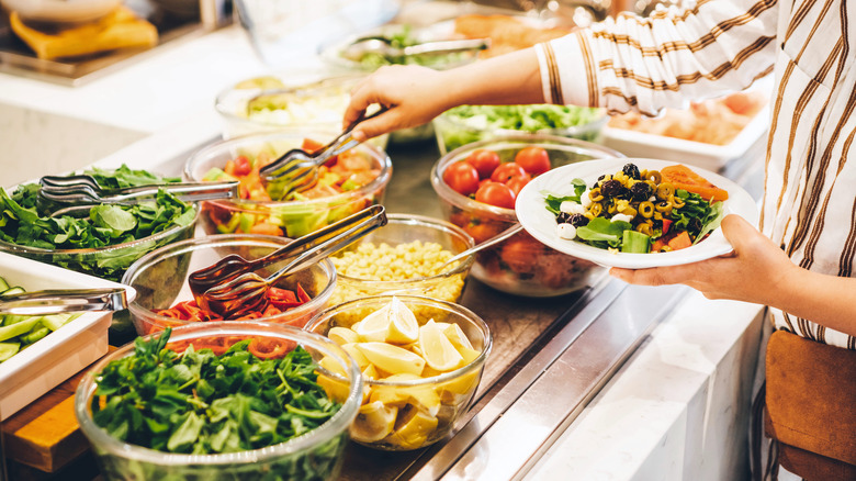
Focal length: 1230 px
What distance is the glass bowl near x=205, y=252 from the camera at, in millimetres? 1238 millimetres
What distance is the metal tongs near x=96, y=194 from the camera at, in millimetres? 1236 millimetres
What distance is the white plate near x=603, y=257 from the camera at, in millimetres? 1119 millimetres
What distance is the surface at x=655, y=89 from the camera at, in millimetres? 1369 millimetres
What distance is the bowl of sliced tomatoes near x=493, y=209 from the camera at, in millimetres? 1320 millimetres
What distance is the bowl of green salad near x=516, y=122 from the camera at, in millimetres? 1618 millimetres
